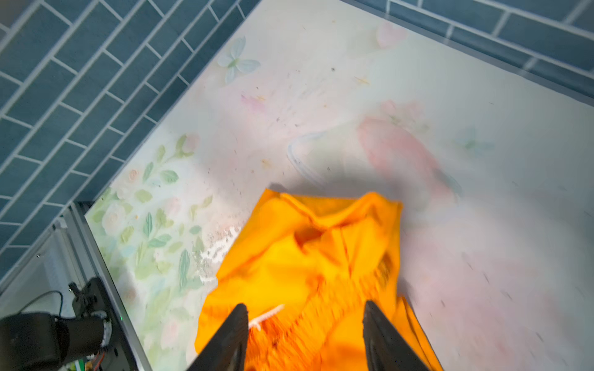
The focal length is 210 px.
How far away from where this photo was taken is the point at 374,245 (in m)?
0.207

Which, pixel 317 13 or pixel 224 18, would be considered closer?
pixel 317 13

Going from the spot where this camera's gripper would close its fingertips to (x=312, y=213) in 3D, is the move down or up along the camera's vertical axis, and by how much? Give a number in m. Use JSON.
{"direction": "up", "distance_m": 0.028}

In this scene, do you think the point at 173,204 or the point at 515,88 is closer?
the point at 515,88

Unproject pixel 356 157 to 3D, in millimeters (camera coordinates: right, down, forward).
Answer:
(91, -52, 343)

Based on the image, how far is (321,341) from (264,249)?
12.4 centimetres

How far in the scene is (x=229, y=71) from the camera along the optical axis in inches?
18.58

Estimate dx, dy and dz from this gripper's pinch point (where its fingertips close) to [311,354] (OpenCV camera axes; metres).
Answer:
(0.013, 0.132, 0.157)

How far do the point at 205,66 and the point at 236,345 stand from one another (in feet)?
1.994

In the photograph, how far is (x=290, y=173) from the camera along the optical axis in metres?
0.368

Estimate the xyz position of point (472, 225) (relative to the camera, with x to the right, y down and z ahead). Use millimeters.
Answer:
(227, 41, 279)

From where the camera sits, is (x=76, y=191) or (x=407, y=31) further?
(x=76, y=191)

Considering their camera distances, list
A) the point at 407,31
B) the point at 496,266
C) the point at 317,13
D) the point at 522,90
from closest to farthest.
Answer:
the point at 496,266
the point at 522,90
the point at 407,31
the point at 317,13

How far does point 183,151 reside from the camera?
44.8cm

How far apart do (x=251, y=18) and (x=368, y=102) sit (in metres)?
0.362

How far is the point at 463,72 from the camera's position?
332 millimetres

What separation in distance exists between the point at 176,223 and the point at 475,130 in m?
0.528

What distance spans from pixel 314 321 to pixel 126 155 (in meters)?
0.578

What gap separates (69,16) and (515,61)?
0.707 metres

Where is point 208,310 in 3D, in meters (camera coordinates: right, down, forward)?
(-0.115, 0.137, 0.259)

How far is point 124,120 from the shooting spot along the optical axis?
48.1 cm

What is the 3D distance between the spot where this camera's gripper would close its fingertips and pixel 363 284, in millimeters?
168

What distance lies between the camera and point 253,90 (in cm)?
43.9

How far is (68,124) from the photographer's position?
423 mm

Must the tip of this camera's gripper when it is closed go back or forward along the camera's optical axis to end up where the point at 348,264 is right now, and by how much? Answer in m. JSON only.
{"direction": "forward", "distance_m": 0.117}

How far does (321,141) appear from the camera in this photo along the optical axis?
1.206 ft

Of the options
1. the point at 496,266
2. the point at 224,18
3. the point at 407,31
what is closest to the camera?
the point at 496,266
